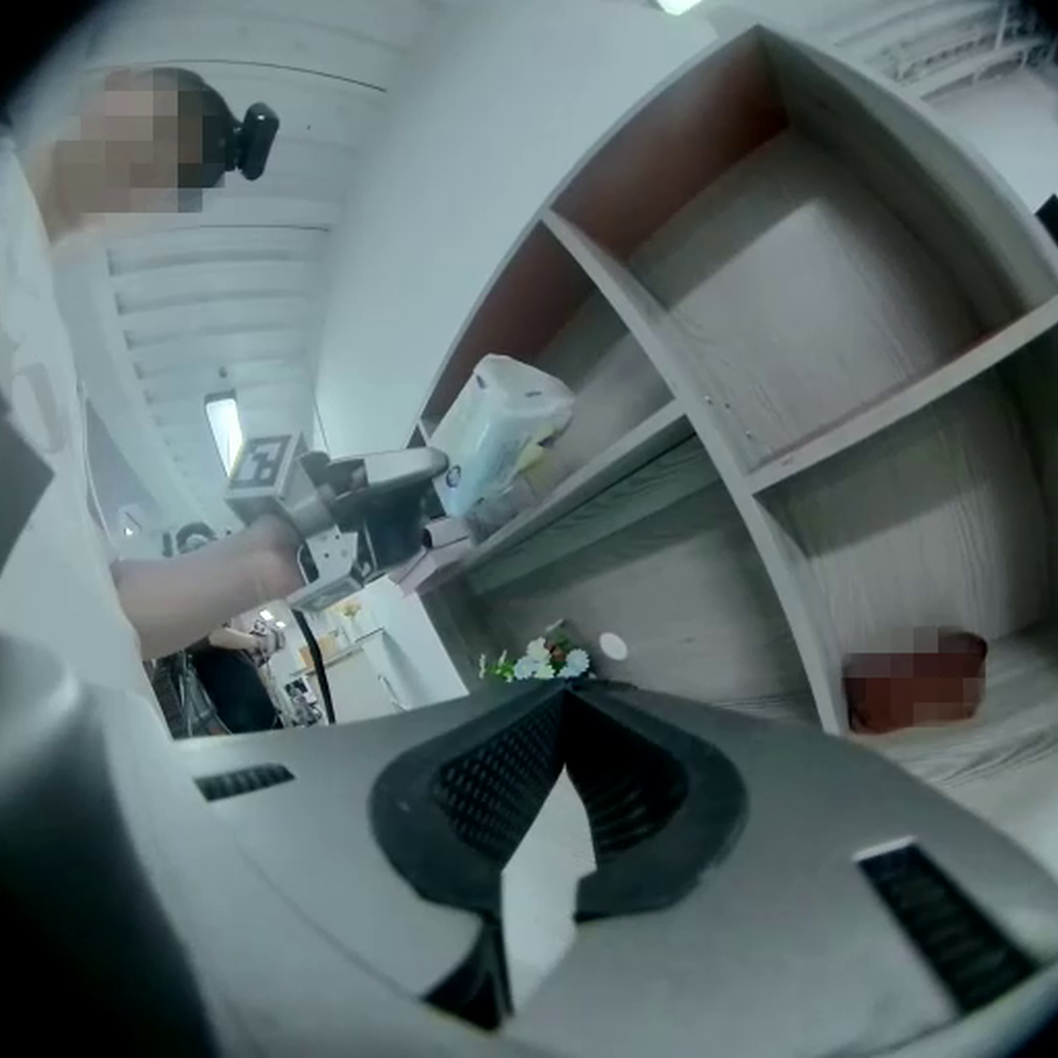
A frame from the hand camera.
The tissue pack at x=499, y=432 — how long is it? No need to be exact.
154 mm.
